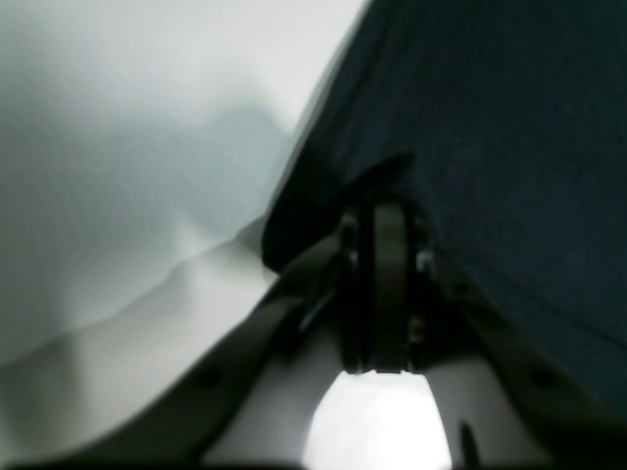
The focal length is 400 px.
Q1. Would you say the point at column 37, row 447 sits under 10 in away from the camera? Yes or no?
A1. yes

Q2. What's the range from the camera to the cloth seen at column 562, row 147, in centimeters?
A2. around 21 cm

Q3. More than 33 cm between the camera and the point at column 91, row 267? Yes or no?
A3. no

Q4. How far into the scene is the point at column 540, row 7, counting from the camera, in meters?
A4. around 0.21 m

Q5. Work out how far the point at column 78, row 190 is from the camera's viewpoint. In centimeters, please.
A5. around 15 cm

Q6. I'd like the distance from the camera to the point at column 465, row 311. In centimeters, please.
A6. around 7 cm

